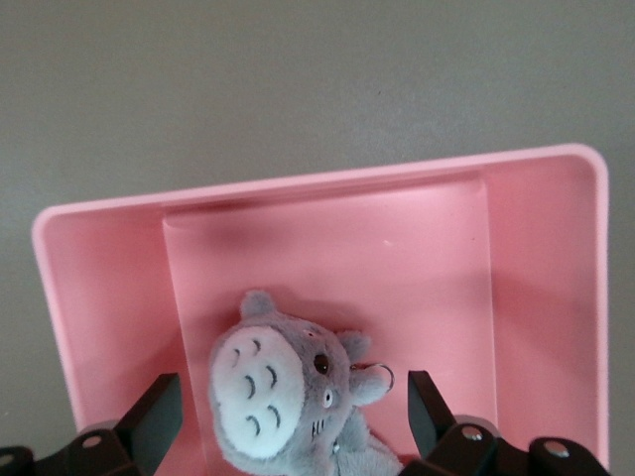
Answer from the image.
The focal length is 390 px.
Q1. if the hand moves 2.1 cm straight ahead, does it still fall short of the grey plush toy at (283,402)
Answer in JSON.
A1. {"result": true}

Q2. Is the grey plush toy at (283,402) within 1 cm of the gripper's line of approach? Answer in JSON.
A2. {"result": false}

